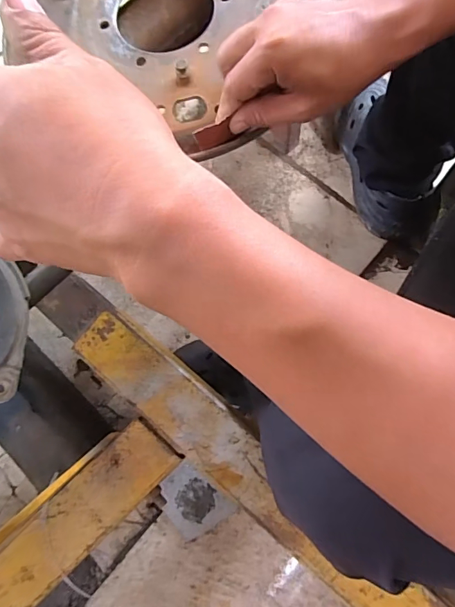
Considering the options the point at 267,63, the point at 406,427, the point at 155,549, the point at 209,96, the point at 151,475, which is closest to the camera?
the point at 406,427

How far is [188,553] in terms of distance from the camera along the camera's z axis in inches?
24.24

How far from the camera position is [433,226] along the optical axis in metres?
0.636

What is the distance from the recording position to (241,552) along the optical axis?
613mm

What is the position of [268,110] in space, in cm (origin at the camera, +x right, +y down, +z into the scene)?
(3.1, -14.3, 31.6)

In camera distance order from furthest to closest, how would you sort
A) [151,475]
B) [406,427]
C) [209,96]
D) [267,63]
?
[151,475] > [209,96] > [267,63] > [406,427]

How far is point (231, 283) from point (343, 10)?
23.7 centimetres

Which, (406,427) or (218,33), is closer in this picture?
(406,427)

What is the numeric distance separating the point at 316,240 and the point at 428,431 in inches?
23.23

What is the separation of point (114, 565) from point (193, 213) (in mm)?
643

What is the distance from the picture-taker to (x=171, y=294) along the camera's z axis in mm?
153

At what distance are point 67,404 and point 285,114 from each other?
0.491 meters

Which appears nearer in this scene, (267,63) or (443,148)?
(267,63)

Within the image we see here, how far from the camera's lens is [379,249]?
69.6 cm

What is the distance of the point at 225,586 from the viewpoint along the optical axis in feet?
1.973

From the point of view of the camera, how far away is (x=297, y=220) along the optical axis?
0.721 meters

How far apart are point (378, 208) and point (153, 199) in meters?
0.577

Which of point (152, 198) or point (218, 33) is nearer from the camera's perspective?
point (152, 198)

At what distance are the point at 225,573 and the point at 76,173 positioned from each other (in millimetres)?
623

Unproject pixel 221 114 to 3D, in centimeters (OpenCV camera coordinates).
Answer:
(-0.4, -14.4, 32.5)

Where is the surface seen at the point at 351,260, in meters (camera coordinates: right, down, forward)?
(0.202, -0.072, 0.701)

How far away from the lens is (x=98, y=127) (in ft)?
0.497

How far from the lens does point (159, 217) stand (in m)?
0.145
